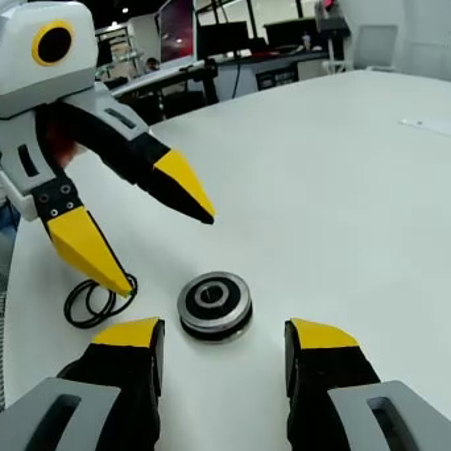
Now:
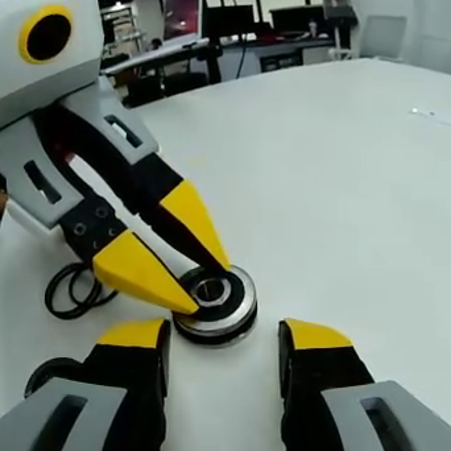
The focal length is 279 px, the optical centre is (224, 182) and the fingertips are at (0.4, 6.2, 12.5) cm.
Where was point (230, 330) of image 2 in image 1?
[227, 328]
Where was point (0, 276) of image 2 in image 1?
[19, 287]
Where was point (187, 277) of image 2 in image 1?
[194, 283]
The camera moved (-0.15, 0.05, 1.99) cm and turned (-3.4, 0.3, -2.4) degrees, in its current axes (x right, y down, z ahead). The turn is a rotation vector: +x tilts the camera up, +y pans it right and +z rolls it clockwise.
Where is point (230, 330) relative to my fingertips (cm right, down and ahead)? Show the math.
Match in image 1: (227, 328)
Lens distortion: large, but it has little effect on this depth
With the camera's turn undone = (227, 328) rotated by (3.4, -0.3, 2.4) degrees = (220, 307)
Parallax in y = 307 - 330 = -23 px
Pixels from centre = 307 - 182 = 125 px
Depth = (focal length · move down - pixels from centre · move ahead) / parallax = (279 · 0.05 - 125 · 1.99) / (-23) = (13.95 - 248.75) / (-23) = -234.8 / (-23) = 10.2 cm
Right of the camera ≈ 0.2 cm
Down from the camera ≈ 6.0 cm
Offset = (right, down, depth) - fingertips = (0.2, 6.0, 10.2) - (0.4, 6.2, 12.5) = (-0.2, -0.2, -2.3) cm
Is that point where the fingertips would close? yes
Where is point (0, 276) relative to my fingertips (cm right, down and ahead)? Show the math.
Match in image 1: (19, 287)
Lens distortion: too large to triangulate
Depth ≈ 16.9 cm
Right of the camera ≈ -18.8 cm
Down from the camera ≈ 7.9 cm
Offset = (right, down, depth) - fingertips = (-18.8, 7.9, 16.9) - (0.4, 6.2, 12.5) = (-19.2, 1.7, 4.4) cm
Is that point where the fingertips would close? no
